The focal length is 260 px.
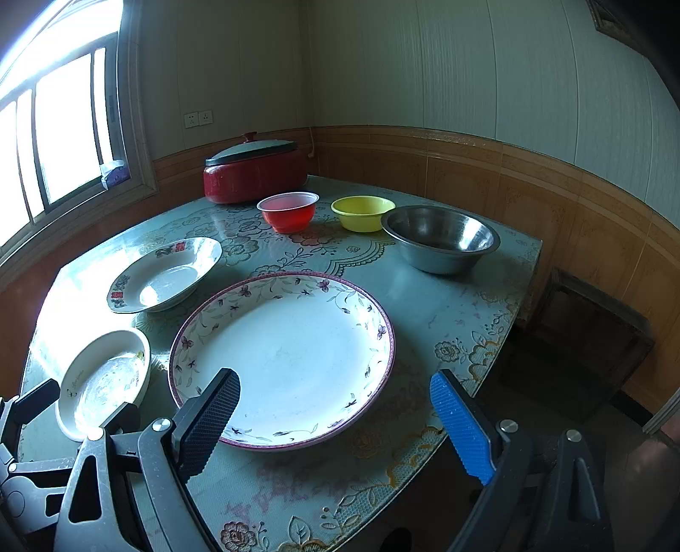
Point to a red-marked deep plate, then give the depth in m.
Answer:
[166,274], 0.364 m

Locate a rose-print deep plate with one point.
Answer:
[102, 382]

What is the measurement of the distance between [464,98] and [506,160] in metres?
0.353

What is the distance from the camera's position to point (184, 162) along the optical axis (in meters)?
1.139

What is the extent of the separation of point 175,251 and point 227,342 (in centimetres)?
24.7

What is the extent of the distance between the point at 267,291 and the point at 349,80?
5.183 feet

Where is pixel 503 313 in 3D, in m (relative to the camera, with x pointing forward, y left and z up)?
(0.269, -0.204, -0.020)

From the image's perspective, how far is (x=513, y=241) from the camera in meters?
0.427

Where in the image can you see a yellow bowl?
(364, 212)

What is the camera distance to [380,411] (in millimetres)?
191

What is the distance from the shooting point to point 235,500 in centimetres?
13.2

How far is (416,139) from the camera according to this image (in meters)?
1.162

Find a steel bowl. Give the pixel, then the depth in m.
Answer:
(440, 238), 0.401 m

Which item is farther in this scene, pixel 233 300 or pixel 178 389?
pixel 233 300

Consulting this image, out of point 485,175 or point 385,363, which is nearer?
point 385,363

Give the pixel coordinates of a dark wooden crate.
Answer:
[595,340]

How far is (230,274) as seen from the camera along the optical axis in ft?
1.206

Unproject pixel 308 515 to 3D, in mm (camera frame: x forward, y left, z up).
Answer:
(127, 17, -144)

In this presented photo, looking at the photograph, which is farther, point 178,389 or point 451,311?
point 451,311

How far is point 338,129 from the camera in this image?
1.470m

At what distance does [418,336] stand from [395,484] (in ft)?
0.482

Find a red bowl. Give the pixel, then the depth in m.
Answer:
(290,211), 0.424 m

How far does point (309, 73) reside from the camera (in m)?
1.314
